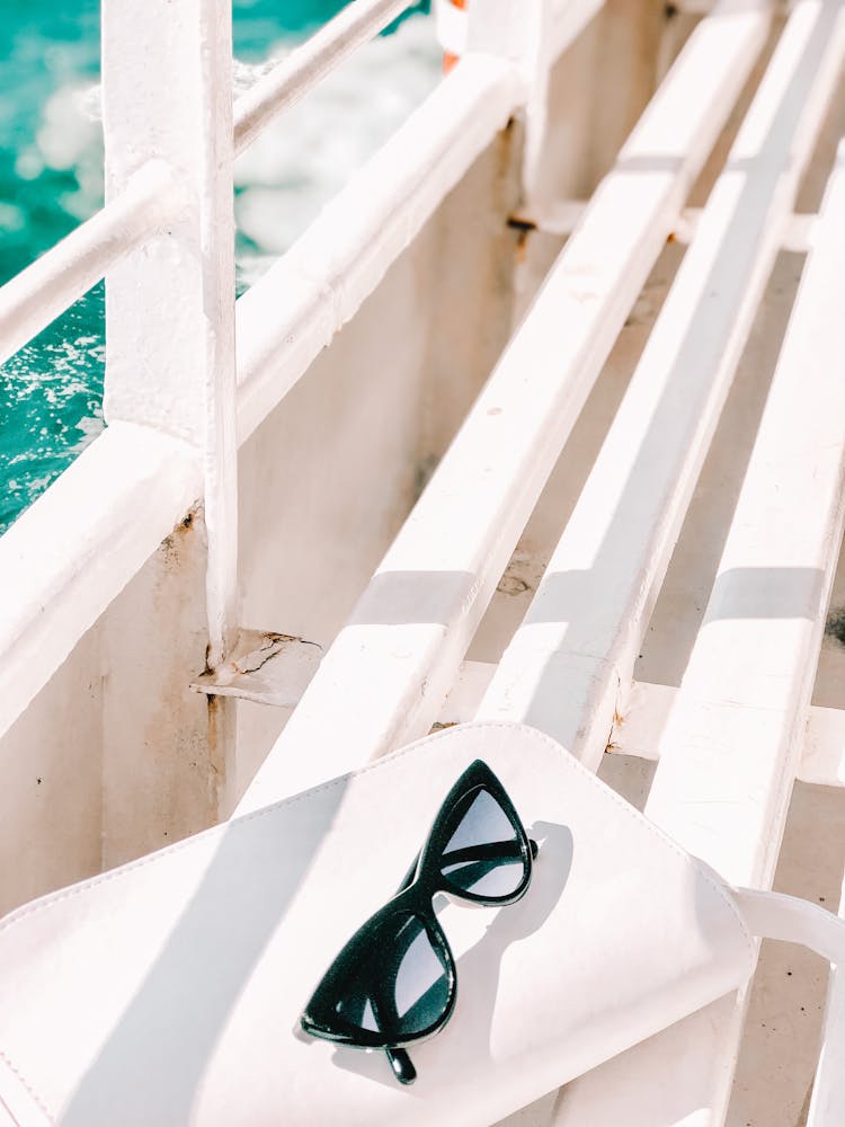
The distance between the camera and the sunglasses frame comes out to 80.7cm.
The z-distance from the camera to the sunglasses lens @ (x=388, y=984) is 78.0cm.
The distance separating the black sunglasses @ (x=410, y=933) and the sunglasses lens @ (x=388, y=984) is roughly 2.9cm.
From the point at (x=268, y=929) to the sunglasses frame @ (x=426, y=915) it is 6.8cm.
